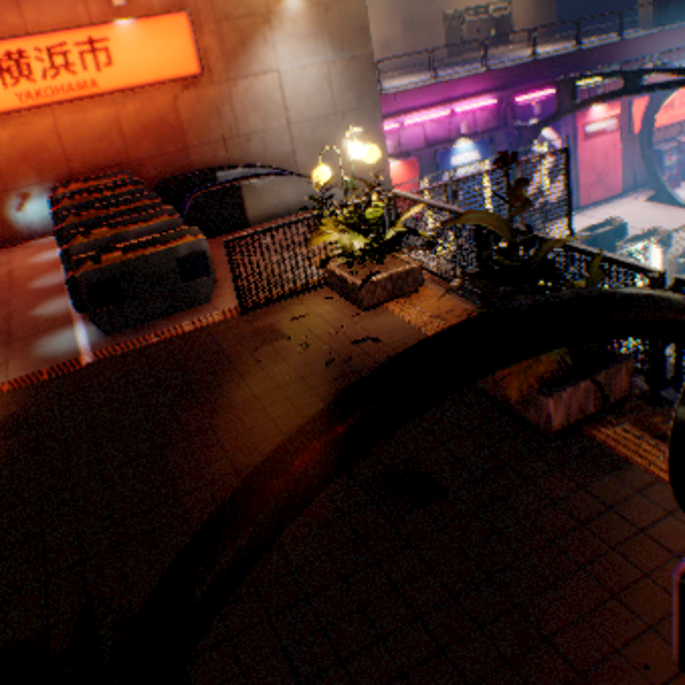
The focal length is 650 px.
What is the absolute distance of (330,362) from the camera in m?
7.97

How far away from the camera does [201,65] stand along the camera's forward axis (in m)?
15.9

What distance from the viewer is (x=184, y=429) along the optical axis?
720cm

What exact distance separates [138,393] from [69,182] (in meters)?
9.59

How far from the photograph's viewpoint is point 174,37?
15361 mm

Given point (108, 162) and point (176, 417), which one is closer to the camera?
point (176, 417)

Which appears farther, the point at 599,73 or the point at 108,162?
the point at 599,73

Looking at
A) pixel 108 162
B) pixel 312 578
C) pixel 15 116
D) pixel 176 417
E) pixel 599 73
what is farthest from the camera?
pixel 599 73

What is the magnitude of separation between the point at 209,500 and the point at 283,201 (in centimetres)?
897

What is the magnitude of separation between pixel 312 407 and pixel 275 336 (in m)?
1.93

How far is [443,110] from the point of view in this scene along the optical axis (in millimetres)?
24250

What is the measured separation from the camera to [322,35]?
1714cm

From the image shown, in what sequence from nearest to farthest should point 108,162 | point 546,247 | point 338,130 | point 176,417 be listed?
point 546,247
point 176,417
point 108,162
point 338,130

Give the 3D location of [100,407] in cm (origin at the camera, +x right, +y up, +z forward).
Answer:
(-293, -71, 792)

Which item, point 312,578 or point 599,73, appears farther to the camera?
point 599,73

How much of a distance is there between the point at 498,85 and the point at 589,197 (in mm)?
7421

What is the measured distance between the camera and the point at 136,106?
51.7 feet

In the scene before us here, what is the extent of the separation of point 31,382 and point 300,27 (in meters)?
12.6

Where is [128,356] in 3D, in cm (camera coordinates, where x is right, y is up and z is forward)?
(-298, -13, 903)

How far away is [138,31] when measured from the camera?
14957 millimetres

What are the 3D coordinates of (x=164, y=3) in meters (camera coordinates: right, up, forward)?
(-4.50, 8.59, 15.12)

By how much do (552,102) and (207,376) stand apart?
23.9 metres

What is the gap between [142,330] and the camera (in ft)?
32.0
